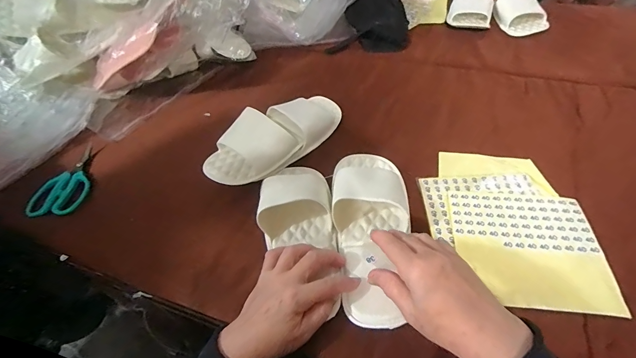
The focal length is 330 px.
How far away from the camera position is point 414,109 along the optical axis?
59.3 cm

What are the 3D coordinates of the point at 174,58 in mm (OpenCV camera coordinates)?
(-310, -263, 721)

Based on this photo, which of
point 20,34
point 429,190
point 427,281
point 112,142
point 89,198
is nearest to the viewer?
point 427,281

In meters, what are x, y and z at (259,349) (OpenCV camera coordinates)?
(-0.056, 0.165, 0.322)

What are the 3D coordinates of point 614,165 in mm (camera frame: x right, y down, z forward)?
(449, -21, 477)

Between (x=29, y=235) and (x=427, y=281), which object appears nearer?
(x=427, y=281)

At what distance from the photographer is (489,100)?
23.87 inches

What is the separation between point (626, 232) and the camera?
1.307ft

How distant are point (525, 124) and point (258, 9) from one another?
0.635 m

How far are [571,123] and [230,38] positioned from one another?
0.686m

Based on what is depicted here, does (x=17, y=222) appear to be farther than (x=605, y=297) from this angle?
Yes

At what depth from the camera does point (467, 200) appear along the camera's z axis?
0.449 metres

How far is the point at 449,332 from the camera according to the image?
0.835 feet

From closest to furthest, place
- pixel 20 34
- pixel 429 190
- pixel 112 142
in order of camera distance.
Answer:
pixel 429 190
pixel 112 142
pixel 20 34

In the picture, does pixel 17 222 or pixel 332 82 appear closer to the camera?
pixel 17 222

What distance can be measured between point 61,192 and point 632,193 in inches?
33.57

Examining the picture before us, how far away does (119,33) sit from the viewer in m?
0.665

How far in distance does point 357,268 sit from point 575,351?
0.756 ft

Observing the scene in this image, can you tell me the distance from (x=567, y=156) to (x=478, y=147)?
13.3cm

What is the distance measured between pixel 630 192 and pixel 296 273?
0.474 metres

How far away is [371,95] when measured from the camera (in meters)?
0.631

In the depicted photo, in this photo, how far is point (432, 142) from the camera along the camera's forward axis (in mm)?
536

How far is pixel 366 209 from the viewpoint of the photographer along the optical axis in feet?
1.477
